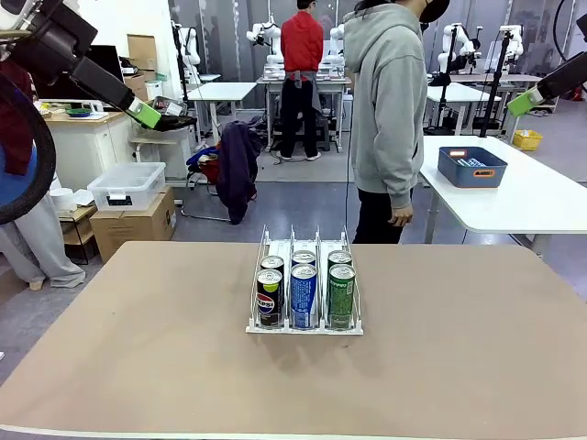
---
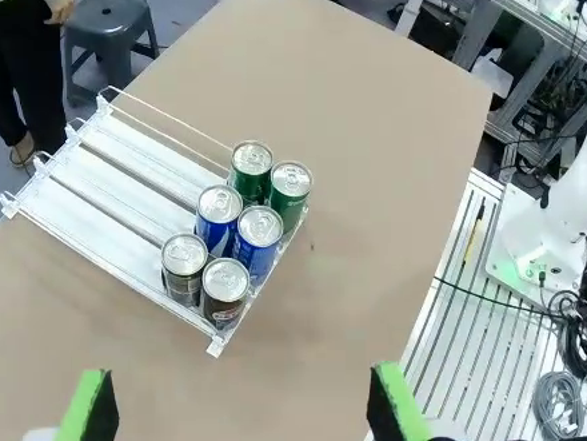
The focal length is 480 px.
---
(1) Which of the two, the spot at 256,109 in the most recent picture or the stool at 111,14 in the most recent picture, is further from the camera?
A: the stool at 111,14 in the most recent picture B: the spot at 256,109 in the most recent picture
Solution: A: the stool at 111,14 in the most recent picture
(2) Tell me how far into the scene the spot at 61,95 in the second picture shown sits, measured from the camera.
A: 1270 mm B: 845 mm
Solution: A: 1270 mm
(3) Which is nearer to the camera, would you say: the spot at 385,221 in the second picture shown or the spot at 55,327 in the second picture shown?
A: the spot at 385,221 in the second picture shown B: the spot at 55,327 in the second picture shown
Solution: B: the spot at 55,327 in the second picture shown
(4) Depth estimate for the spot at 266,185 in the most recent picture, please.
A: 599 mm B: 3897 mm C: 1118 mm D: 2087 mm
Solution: A: 599 mm
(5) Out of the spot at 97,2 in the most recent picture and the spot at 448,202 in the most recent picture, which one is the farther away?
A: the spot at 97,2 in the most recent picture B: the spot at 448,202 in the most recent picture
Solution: A: the spot at 97,2 in the most recent picture
